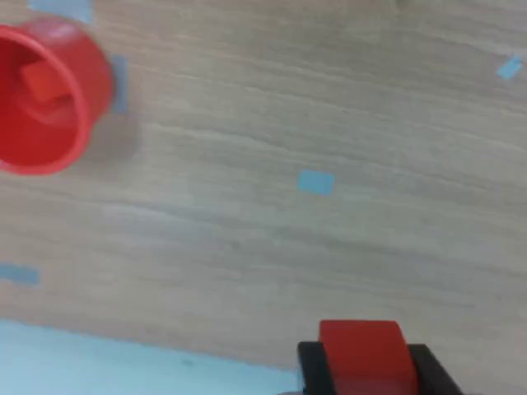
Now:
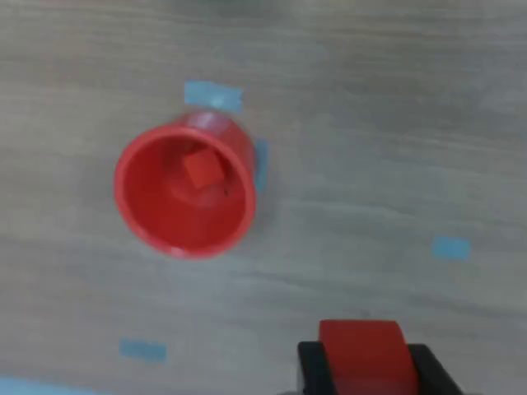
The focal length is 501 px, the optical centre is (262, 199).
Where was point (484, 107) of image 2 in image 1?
[346, 34]
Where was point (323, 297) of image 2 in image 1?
[193, 227]
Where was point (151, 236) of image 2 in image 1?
out of view
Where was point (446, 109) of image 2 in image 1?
[308, 34]
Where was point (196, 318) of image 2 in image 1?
[65, 244]
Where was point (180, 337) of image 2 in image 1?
[51, 263]
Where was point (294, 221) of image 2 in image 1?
[159, 147]
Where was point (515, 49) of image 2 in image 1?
out of view
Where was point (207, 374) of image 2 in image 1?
[82, 301]
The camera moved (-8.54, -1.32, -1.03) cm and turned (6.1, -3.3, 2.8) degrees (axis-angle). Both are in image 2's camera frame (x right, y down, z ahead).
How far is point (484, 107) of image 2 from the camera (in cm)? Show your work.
In image 1: (346, 34)
Lens distortion: small
With the camera's turn undone = (346, 34) rotated by (-6.1, 3.3, -2.8) degrees = (366, 85)
Shift in x = 366 - 484 = -118 px
Pixels from centre = 366 - 262 = 104 px
Depth = (focal length × move right - pixels from centre × move ahead) / shift = (501 × (-8.54) - 104 × (-1.03)) / (-118) = (-4278.54 - (-107.12)) / (-118) = -4171.42 / (-118) = 35.4 cm
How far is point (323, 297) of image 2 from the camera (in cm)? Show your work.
In image 1: (193, 227)
Lens distortion: small
With the camera's turn undone = (193, 227) rotated by (-6.1, 3.3, -2.8) degrees = (224, 283)
Shift in x = 224 - 323 = -99 px
Pixels from centre = 224 - 262 = -38 px
Depth = (focal length × move right - pixels from centre × move ahead) / shift = (501 × (-8.54) - (-38) × (-1.03)) / (-99) = (-4278.54 - 39.14) / (-99) = -4317.68 / (-99) = 43.6 cm
